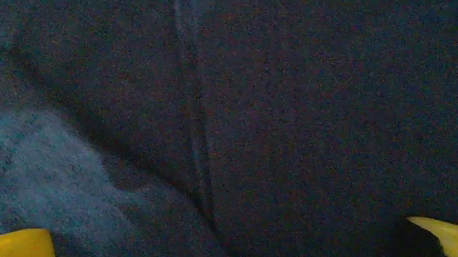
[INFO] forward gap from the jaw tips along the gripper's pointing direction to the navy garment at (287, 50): 1.9 centimeters
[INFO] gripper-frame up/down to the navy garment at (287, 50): up 4.3 centimeters
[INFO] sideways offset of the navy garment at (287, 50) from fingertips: right 1.5 centimeters
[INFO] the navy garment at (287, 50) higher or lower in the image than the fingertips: higher
